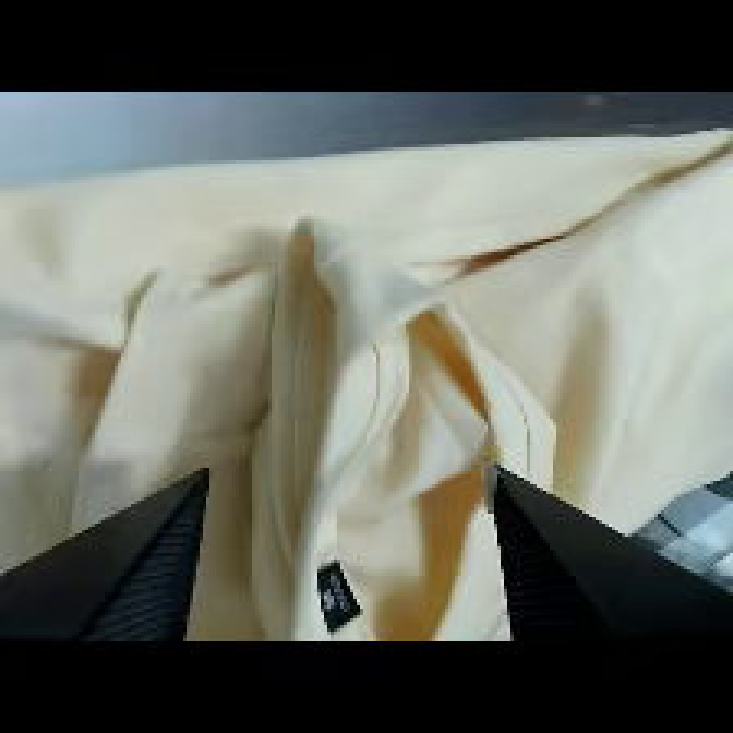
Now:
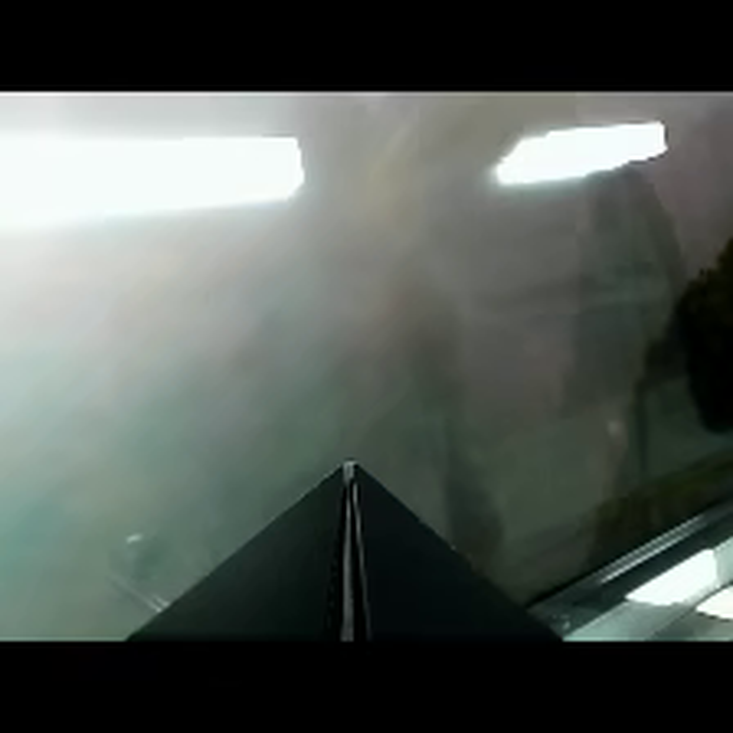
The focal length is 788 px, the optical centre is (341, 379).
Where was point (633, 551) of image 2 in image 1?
out of view
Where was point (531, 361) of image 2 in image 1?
out of view
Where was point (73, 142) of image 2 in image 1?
out of view
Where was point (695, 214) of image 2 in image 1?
out of view
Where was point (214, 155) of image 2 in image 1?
out of view
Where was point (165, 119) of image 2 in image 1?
out of view
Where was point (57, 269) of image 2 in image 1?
out of view
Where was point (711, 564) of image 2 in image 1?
out of view
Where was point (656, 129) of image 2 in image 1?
out of view
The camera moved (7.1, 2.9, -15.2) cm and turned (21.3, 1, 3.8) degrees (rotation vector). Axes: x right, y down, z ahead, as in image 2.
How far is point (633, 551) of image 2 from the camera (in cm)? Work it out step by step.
Same point in image 1: out of view, so can't triangulate
Estimated depth ≈ 59.8 cm
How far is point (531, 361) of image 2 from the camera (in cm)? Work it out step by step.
Same point in image 1: out of view, so can't triangulate
Estimated depth ≈ 53.8 cm
